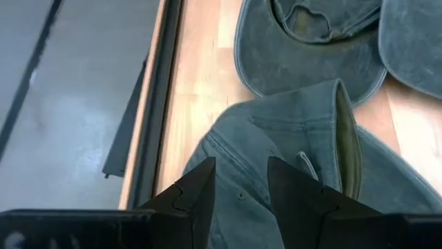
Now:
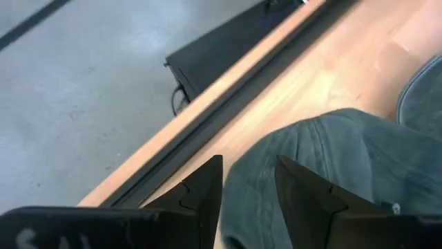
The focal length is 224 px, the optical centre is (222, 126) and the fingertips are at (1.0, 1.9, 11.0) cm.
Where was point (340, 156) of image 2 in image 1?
[240, 147]
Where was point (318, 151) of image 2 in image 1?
[223, 153]
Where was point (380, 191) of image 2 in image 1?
[290, 148]
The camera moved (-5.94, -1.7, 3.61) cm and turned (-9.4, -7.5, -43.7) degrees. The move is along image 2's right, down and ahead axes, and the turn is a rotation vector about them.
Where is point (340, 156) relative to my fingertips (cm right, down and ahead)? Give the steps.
Same point in image 1: (240, 147)
Lens distortion: small
With the camera's turn undone = (240, 147) rotated by (9.4, 7.5, 43.7) degrees = (261, 131)
Parallax in x = 261 - 340 = -79 px
Pixels from centre = 261 - 222 = 39 px
Depth = (focal length * move right - pixels from centre * move ahead) / parallax = (224 * (-5.94) - 39 * 3.61) / (-79) = (-1330.56 - 140.79) / (-79) = -1471.35 / (-79) = 18.6 cm
Right of the camera = (x - centre x) * depth / focal length = (340 - 222) * 18.6 / 224 = 9.8 cm
Down from the camera = (y - centre y) * depth / focal length = (156 - 126) * 18.6 / 224 = 2.5 cm
From the fingertips = (right, down, depth) - fingertips = (9.8, 2.5, 18.6) - (1.0, 1.9, 11.0) = (8.8, 0.6, 7.6) cm
Between the fingers? no
